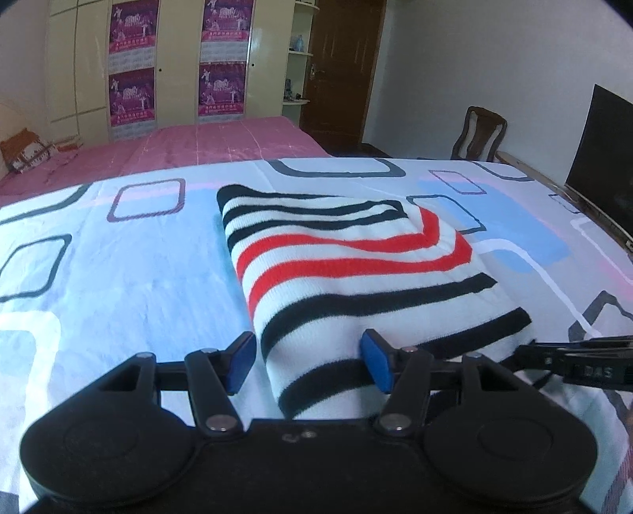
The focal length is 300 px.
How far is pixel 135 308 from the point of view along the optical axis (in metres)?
0.201

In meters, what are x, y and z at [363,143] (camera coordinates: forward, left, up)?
(3.311, -0.655, 1.516)

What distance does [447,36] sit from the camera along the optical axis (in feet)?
5.868

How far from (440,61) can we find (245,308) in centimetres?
289.6

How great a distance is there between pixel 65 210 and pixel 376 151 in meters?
3.299

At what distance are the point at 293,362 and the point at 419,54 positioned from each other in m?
3.169

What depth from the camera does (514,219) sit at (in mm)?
435

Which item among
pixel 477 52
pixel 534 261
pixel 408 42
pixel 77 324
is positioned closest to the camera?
pixel 77 324

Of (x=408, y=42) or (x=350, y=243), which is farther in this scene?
(x=408, y=42)

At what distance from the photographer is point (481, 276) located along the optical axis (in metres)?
0.221

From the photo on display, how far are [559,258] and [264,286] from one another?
18.59 inches

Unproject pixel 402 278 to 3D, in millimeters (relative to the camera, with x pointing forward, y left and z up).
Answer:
(211, -69, -7)

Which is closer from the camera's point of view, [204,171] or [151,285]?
[151,285]

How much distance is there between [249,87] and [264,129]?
0.900 m

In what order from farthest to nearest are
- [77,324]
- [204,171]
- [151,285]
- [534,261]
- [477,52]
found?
[477,52]
[204,171]
[534,261]
[151,285]
[77,324]

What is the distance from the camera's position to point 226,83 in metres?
1.942

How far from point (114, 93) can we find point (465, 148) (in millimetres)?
2817

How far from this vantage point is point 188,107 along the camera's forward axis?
76.43 inches

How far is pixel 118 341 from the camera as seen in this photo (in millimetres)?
175

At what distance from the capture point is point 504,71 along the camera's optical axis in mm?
1455

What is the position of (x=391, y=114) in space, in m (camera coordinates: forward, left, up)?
(2.832, -0.897, 1.694)

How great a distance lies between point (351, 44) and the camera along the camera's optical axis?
2.445 metres

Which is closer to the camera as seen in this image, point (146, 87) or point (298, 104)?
point (146, 87)
